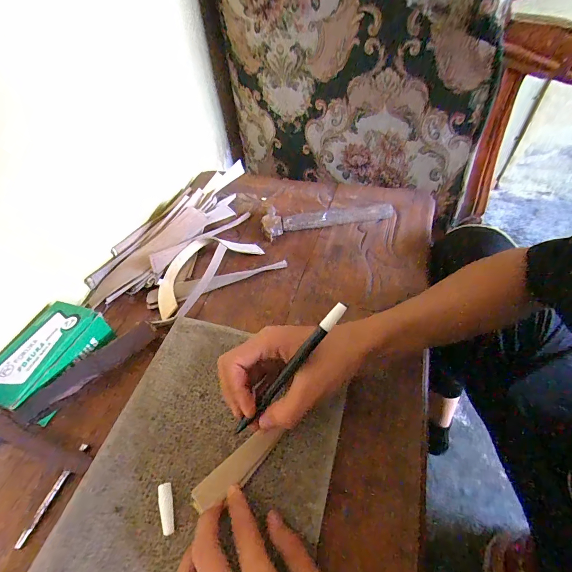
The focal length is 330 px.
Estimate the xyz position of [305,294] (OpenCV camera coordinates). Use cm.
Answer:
(2.7, 1.2, 45.2)

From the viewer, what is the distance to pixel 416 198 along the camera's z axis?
58.5 centimetres

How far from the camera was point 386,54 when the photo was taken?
1.599ft

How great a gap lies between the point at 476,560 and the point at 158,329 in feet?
2.165

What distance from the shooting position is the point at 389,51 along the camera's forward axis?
49.2cm

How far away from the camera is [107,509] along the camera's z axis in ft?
0.928

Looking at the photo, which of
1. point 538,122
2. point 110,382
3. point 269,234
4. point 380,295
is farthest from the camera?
point 538,122

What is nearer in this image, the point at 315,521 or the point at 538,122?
the point at 315,521

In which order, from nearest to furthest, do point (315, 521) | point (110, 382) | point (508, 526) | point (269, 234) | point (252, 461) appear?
point (315, 521) < point (252, 461) < point (110, 382) < point (269, 234) < point (508, 526)

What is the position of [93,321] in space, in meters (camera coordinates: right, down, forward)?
(-0.226, 0.042, 0.385)

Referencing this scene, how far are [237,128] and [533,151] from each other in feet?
3.591

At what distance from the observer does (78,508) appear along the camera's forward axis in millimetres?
285

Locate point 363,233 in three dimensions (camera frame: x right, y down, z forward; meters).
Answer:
(0.123, -0.083, 0.526)

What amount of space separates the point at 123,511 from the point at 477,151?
0.662m

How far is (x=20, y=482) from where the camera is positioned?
316 mm

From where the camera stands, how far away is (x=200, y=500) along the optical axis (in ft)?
0.903

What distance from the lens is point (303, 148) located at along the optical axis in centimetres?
64.6

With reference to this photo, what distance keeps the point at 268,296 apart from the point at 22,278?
55.4 cm

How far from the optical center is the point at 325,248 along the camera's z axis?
1.692 ft

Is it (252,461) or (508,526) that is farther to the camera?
(508,526)

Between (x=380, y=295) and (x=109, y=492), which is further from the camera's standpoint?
(x=380, y=295)

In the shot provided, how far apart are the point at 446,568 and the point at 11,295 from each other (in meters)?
0.941

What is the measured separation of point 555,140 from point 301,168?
1026 mm
